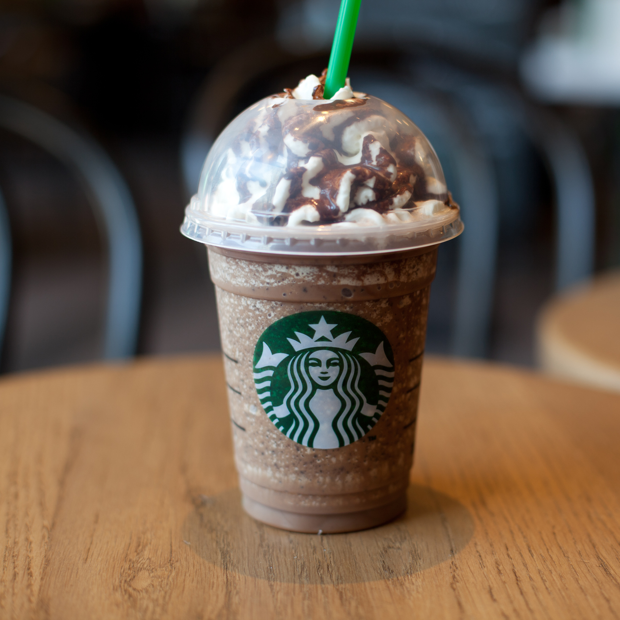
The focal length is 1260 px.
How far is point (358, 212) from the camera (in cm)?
43.9
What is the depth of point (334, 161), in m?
0.441
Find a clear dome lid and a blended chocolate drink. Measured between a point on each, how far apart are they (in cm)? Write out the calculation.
Clear dome lid: pixel (321, 180), depth: about 43.9 cm
Blended chocolate drink: pixel (323, 298), depth: about 44.6 cm
Gap across the image: about 4.1 cm
Depth gap = 44.6 - 43.9 = 0.7 cm
Straight-line distance = sqrt(gap across the image^2 + depth gap^2) = sqrt(4.1^2 + 0.7^2) = 4.2 cm
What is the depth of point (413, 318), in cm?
47.2
